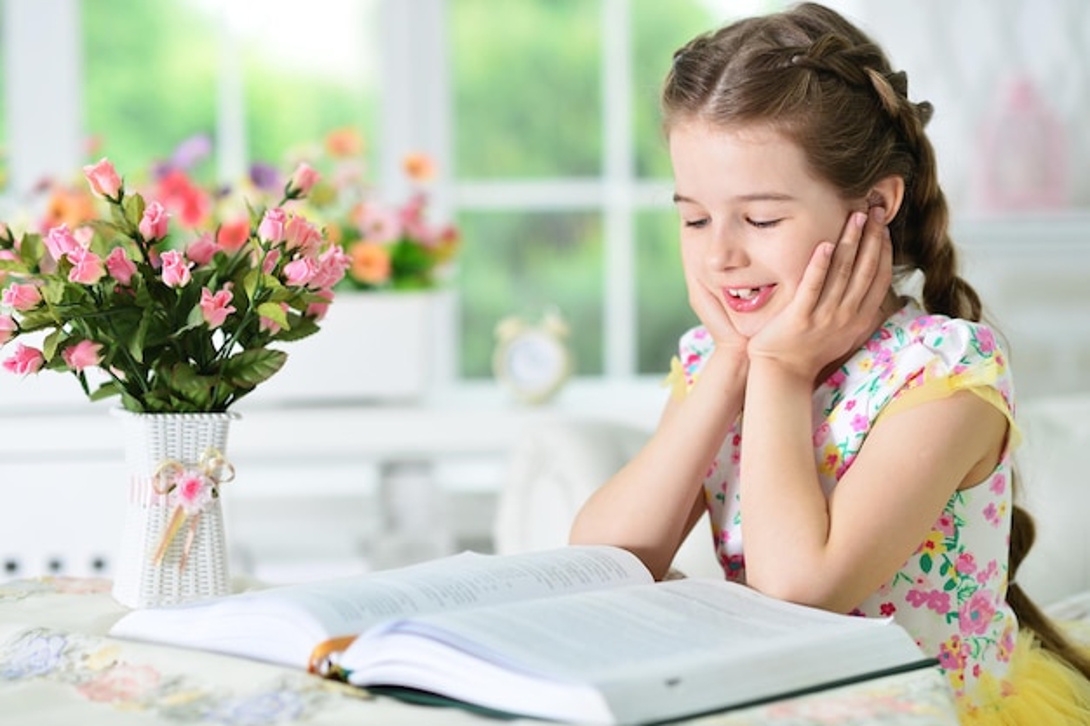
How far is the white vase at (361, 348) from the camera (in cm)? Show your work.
Endpoints: (246, 401), (448, 293)
Real span ≈ 26.2 cm
Span in the image = √((448 - 246)² + (401 - 293)²) = 229 px
Focal length ≈ 3310 px
Distance from the camera = focal length × real span / span in the image = 3310 × 26.2 / 229 = 378.7 cm
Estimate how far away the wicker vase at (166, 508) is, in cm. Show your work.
Endpoints: (176, 413), (171, 604)
Real span ≈ 13.3 cm
Span in the image = √((176 - 171)² + (604 - 413)²) = 191 px
Distance from the camera = focal length × real span / span in the image = 3310 × 13.3 / 191 = 230.5 cm
